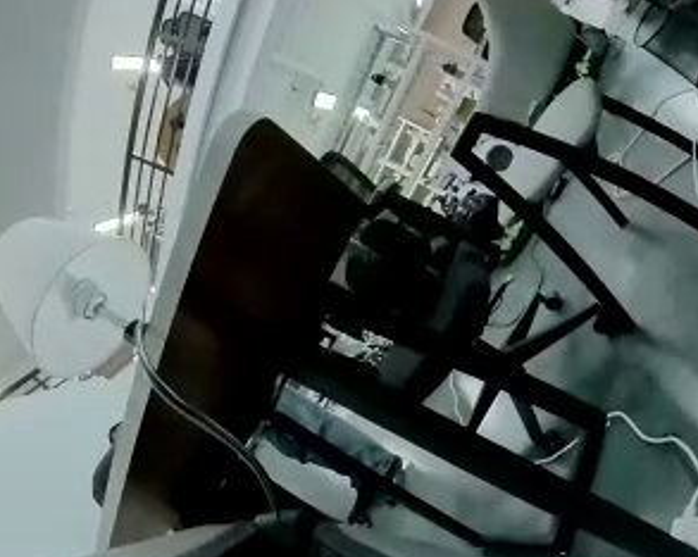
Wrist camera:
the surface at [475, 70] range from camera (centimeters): 259.7
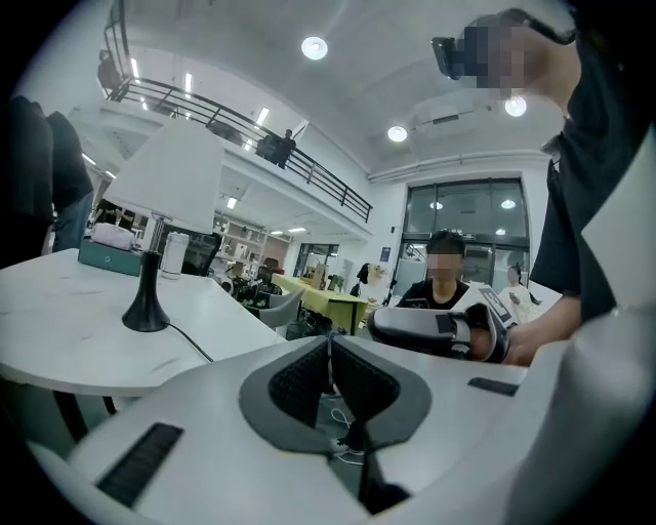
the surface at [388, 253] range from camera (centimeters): 436.9
